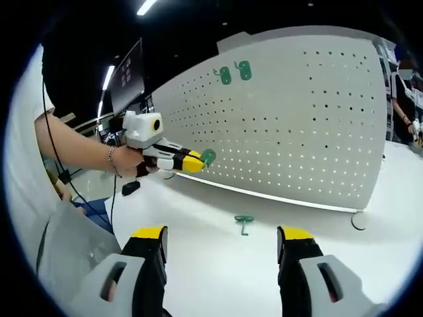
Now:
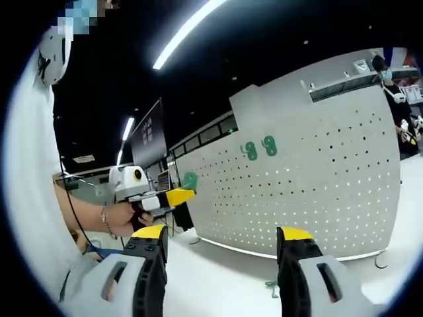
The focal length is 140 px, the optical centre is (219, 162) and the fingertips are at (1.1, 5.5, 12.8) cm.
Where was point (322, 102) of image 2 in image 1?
[305, 37]
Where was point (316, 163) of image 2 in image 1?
[293, 92]
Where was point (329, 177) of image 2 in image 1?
[306, 109]
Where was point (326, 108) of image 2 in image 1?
[310, 42]
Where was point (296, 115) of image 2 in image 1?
[276, 44]
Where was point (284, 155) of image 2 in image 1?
[259, 80]
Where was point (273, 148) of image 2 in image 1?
[247, 73]
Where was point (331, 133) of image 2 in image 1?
[312, 66]
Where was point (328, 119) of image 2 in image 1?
[310, 52]
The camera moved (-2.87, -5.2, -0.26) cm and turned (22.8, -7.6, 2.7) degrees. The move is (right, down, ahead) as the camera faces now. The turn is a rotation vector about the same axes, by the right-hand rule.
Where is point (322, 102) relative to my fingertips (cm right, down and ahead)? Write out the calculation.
In image 1: (305, 37)
Lens distortion: too large to triangulate
Depth ≈ 19.7 cm
Right of the camera ≈ 19.7 cm
Down from the camera ≈ -11.5 cm
From the fingertips = (right, down, depth) - fingertips = (19.7, -11.5, 19.7) - (1.1, 5.5, 12.8) = (18.6, -17.0, 6.9) cm
Between the fingers? no
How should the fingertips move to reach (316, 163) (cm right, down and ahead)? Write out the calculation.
In image 1: (293, 92)
Lens distortion: too large to triangulate
Depth ≈ 22.8 cm
Right of the camera ≈ 19.0 cm
Down from the camera ≈ 0.2 cm
From the fingertips = (right, down, depth) - fingertips = (19.0, 0.2, 22.8) - (1.1, 5.5, 12.8) = (17.9, -5.3, 10.0) cm
Between the fingers? no
